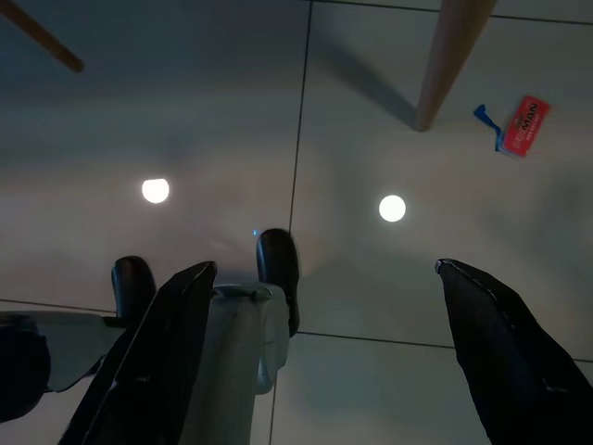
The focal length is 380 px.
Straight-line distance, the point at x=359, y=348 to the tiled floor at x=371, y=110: 41.8 centimeters.
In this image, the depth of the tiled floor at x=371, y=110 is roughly 64.4 centimeters.
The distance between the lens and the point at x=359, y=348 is 66.5 centimeters.
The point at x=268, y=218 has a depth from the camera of 66.7 centimeters.
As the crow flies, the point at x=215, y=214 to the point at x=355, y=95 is 32.3 centimeters.
